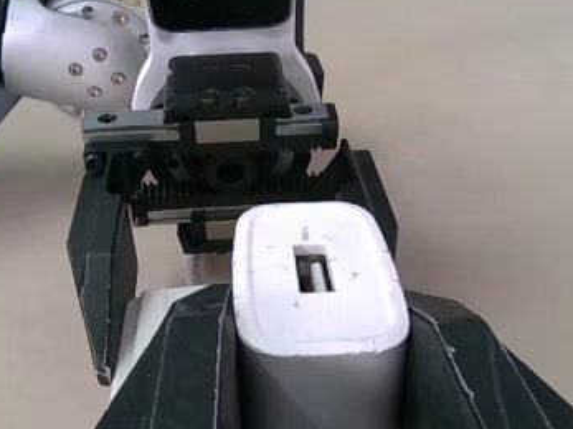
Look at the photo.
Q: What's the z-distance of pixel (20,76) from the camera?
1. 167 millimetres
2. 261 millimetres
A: 2. 261 millimetres
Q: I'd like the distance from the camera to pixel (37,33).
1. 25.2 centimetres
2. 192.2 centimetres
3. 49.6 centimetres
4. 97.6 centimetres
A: 1. 25.2 centimetres
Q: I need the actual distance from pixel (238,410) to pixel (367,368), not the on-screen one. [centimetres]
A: 1.7 centimetres.
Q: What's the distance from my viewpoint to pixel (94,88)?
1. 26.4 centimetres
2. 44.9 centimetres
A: 1. 26.4 centimetres
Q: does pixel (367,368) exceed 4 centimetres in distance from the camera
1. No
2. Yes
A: 2. Yes
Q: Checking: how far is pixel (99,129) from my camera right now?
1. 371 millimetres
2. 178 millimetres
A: 2. 178 millimetres
